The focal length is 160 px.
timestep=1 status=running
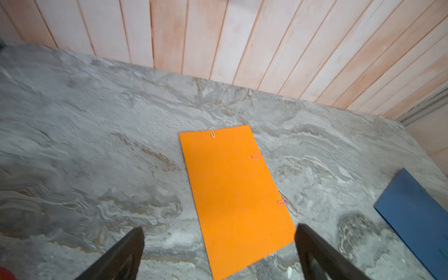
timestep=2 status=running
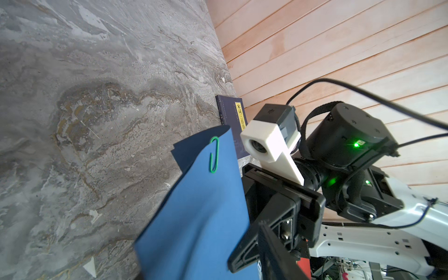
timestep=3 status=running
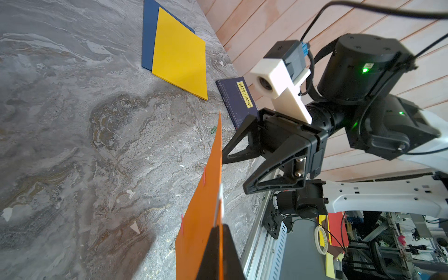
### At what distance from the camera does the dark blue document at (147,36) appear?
About 13.9 inches

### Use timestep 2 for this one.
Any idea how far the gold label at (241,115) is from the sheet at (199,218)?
About 17.2 inches

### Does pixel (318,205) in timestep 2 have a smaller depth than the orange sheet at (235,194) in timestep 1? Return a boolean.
True

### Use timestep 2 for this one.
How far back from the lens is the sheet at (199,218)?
About 4.3 inches

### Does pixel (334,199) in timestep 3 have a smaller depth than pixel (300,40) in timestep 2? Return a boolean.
True

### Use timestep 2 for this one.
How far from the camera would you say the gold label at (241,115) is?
About 20.4 inches

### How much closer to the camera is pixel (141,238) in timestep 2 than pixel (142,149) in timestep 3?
7.8 inches

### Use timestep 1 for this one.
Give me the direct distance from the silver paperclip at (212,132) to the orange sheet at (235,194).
About 4.6 inches

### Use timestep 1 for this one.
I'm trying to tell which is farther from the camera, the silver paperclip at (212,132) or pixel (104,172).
The silver paperclip at (212,132)

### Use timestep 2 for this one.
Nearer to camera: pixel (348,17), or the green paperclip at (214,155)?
The green paperclip at (214,155)

